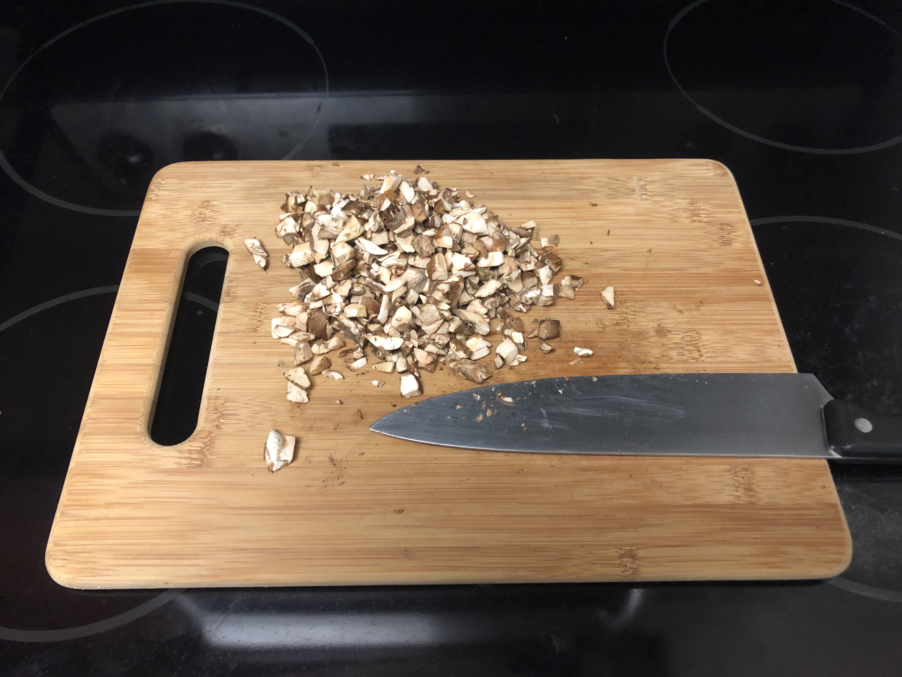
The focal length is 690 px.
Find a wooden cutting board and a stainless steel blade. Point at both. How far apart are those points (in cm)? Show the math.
Wooden cutting board: at (426, 485), depth ~ 30.1 cm
Stainless steel blade: at (630, 417), depth ~ 30.6 cm
Offset across the image ~ 9.4 cm
Depth offset = 30.6 - 30.1 = 0.5 cm
Straight-line distance = sqrt(offset across the image**2 + depth offset**2) = sqrt(9.4**2 + 0.5**2) = 9.4 cm
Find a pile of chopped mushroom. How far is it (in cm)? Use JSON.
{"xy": [409, 283], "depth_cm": 32.6}
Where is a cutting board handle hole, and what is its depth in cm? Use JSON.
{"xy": [189, 348], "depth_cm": 34.2}
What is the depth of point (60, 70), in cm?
44.5
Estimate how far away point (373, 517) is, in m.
0.295
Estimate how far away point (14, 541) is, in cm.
30.0
